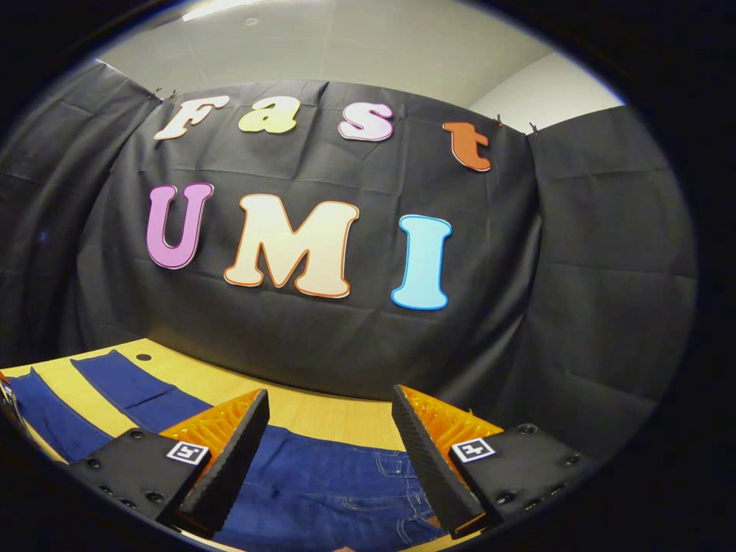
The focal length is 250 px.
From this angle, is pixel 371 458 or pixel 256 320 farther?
pixel 256 320

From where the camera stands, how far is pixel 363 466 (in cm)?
33.9

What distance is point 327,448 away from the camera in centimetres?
37.6

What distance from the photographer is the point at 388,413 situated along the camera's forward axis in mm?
599

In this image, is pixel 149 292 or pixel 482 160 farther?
pixel 482 160

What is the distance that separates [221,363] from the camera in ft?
1.903

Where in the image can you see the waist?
[363, 491]

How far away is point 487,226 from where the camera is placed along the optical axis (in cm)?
74.5

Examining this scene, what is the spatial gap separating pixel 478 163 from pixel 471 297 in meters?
0.556

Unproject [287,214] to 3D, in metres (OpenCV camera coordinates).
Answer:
(-0.213, -0.192, 0.619)

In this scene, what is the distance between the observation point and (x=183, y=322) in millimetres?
557

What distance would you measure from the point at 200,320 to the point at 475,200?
96.5cm

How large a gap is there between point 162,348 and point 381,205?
84.4 centimetres

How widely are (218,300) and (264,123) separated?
69.0 centimetres

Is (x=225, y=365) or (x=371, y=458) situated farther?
(x=225, y=365)

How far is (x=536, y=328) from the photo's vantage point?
2.418 ft

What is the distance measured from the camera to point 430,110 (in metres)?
0.753

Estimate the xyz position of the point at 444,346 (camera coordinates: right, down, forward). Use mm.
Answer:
(243, 245, 707)
